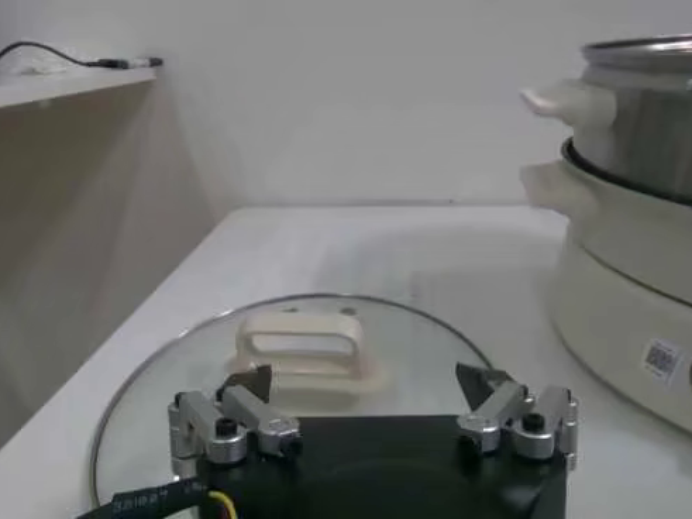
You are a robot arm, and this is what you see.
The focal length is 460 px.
* **point (464, 253) vs the steamer seen at (675, 302) nearer:** steamer seen at (675, 302)
* **range to the small square code sticker seen at (660, 360) (millimetres):** 277
* **depth at point (319, 491) (millimetres):** 130
* **lens-to-point (651, 138) distance (millimetres):** 251
* **point (327, 363)-point (157, 191) closer to camera:** point (327, 363)
* **range to point (143, 98) (millimetres):** 667
* **point (96, 213) depth (from camera) (millimetres):** 754
